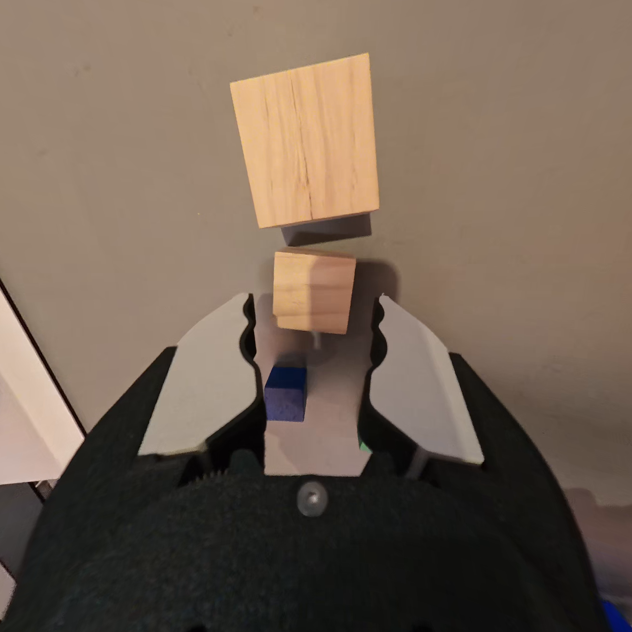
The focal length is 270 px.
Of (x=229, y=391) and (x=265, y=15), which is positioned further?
(x=265, y=15)

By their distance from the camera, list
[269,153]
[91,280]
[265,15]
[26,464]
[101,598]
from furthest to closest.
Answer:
1. [26,464]
2. [91,280]
3. [265,15]
4. [269,153]
5. [101,598]

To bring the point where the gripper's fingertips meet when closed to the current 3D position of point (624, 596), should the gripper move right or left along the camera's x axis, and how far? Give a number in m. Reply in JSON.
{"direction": "right", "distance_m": 0.284}

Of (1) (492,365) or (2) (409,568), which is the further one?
(1) (492,365)

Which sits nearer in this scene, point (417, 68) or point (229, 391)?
point (229, 391)

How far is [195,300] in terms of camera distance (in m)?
0.176

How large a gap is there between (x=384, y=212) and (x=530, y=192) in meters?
0.079

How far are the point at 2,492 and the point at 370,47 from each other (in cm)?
44.7

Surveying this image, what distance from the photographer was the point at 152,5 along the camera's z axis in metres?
0.129

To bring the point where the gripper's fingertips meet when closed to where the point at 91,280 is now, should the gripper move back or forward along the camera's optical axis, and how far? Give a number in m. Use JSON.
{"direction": "forward", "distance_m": 0.032}

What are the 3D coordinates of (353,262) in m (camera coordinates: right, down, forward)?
(0.018, -0.025, 0.125)

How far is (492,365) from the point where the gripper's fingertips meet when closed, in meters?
0.133

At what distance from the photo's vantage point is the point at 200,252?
0.166 metres

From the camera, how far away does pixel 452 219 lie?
0.499 feet

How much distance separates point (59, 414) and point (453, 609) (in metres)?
0.281

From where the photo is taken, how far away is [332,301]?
13.1 cm

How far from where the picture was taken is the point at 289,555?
4.3cm

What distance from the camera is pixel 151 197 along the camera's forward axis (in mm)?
157

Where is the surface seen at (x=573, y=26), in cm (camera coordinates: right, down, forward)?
(11.9, -13.4, 12.3)

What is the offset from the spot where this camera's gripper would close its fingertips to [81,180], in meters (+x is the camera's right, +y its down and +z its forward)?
(-0.137, -0.070, 0.012)

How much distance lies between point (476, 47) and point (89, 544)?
0.220 m

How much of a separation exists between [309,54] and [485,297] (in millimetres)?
164

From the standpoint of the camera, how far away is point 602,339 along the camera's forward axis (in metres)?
0.169

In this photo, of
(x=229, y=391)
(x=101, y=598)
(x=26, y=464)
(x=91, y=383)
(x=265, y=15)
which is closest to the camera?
(x=101, y=598)

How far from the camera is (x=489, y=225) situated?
0.152 meters

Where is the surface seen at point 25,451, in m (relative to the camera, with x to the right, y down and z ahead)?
(-0.243, 0.113, 0.222)

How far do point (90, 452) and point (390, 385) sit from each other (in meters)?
0.075
